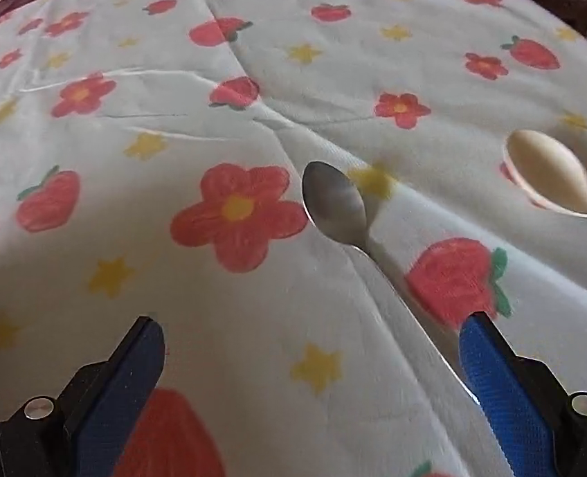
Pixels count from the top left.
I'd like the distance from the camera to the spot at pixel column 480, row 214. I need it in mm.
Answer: 210 mm
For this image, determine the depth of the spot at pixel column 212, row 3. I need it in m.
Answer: 0.361 m
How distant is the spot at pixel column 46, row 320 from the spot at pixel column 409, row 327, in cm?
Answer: 17.8 cm
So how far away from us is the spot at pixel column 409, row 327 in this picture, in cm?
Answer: 18.0 cm
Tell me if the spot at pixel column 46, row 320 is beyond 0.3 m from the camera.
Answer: No
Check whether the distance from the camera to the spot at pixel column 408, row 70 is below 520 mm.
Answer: Yes
